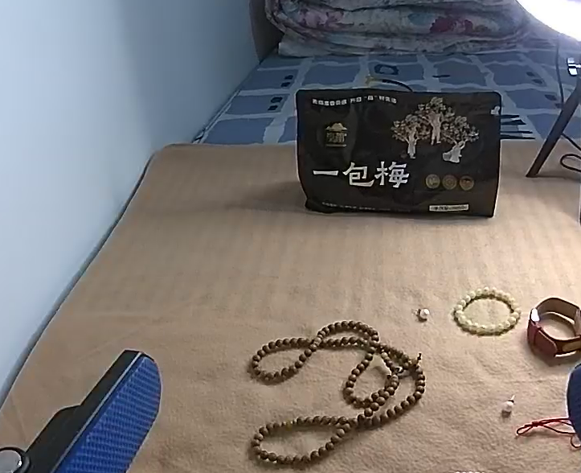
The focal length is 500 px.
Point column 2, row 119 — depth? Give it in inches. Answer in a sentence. The depth at point column 2, row 119 is 17.1 inches.
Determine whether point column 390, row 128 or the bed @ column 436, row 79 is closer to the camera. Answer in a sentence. In the comparison between point column 390, row 128 and the bed @ column 436, row 79, the closer to the camera is point column 390, row 128.
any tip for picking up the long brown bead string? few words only Lift slowly, avoid snagging or tangling
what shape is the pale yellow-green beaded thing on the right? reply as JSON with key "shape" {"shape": "ring"}
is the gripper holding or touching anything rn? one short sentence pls No, the gripper isn't holding or touching anything.
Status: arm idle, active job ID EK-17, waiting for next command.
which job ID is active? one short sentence The active job ID is EK-17.
